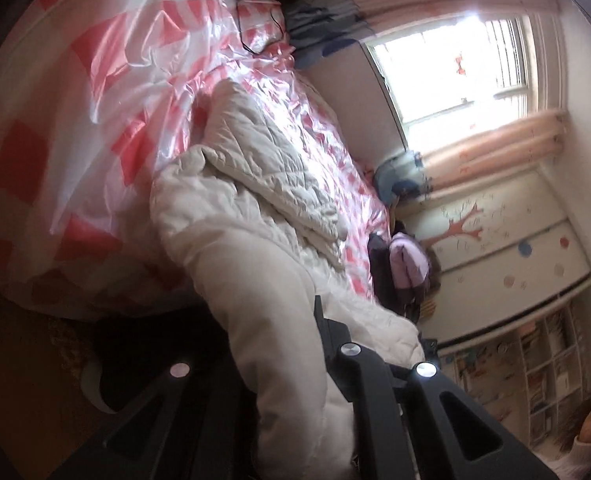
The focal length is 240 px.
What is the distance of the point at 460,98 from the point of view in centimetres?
128.9

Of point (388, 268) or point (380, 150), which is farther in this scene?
point (380, 150)

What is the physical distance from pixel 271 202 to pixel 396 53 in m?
1.736

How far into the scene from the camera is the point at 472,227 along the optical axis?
173.2 cm

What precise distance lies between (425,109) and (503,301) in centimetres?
157.8

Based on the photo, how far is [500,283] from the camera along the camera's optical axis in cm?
137.6

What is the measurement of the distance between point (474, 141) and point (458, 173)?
30.4 centimetres

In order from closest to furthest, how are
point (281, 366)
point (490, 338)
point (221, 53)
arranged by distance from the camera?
point (281, 366) → point (221, 53) → point (490, 338)

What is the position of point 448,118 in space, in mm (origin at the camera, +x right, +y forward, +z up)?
(1150, 1403, 934)

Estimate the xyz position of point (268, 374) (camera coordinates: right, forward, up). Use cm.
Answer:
(-0.8, 6.0, -3.8)

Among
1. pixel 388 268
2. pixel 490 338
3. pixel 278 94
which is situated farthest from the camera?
pixel 490 338

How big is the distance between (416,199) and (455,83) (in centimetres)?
108.2

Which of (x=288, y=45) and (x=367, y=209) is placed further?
(x=367, y=209)

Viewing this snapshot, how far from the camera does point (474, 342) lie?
4.225ft

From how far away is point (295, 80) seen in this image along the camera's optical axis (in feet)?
3.110

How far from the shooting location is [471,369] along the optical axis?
1468 mm

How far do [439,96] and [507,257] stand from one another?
1391 mm

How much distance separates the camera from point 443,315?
1.590m

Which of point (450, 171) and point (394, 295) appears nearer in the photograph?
point (394, 295)

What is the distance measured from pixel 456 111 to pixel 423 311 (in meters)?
1.615

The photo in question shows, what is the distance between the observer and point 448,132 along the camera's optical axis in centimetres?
146.7

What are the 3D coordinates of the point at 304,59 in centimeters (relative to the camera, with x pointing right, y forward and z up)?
(3.8, 98.4, 91.7)

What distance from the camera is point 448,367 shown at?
137.7 centimetres
